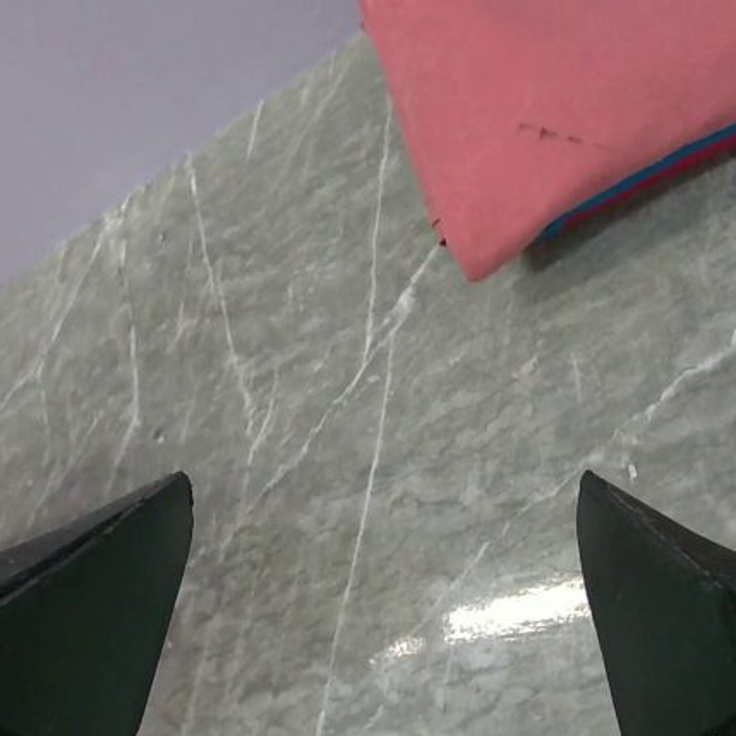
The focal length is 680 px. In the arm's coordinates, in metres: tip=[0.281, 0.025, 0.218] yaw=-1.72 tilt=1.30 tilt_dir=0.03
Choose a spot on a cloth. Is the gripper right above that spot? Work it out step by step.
Cloth: at (541, 110)
Spot straight below the gripper: (640, 587)
Gap right in the image ≈ 0.002 m
Gap up in the image ≈ 0.219 m
Image right, in the arm's axes = (cos(yaw), sin(yaw)) = (cos(-1.72), sin(-1.72)) = (-0.149, -0.989)
Image up, in the arm's axes = (-sin(yaw), cos(yaw)) = (0.989, -0.149)
Move = gap right × image right + gap up × image up = 0.002 × (-0.149, -0.989) + 0.219 × (0.989, -0.149) = (0.216, -0.035) m
Goal = tip + move = (0.281, 0.025) + (0.216, -0.035) = (0.497, -0.010) m
Length of the move = √(0.216² + (-0.035)²) = 0.219 m
Lined up (within 0.02 m)? 0.219 ≥ 0.02, so no
